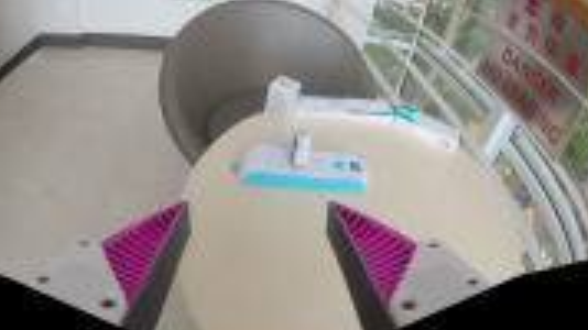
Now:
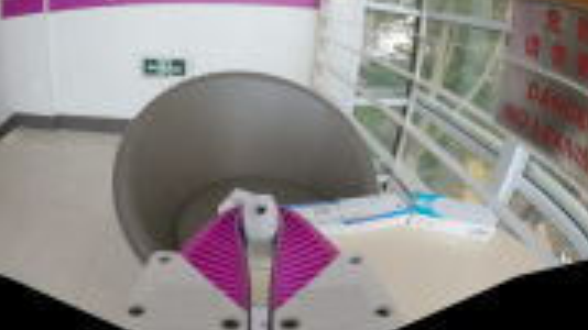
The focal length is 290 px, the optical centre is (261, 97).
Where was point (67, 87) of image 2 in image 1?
[95, 7]
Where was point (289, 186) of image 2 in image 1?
hidden
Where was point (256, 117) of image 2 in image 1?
[281, 38]
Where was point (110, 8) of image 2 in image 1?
out of view
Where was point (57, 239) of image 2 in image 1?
[85, 147]
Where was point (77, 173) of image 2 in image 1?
[104, 86]
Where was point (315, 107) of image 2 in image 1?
[331, 36]
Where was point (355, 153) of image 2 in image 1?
[360, 78]
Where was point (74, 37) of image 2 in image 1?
out of view
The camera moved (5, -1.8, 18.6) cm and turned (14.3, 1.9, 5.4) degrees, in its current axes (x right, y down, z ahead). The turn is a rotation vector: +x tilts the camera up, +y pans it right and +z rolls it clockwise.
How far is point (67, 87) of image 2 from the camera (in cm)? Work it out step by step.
In image 1: (95, 7)
Lens distortion: too large to triangulate
Estimated depth ≈ 203.9 cm
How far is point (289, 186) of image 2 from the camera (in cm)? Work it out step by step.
In image 1: hidden, so can't triangulate
Estimated depth ≈ 95.6 cm
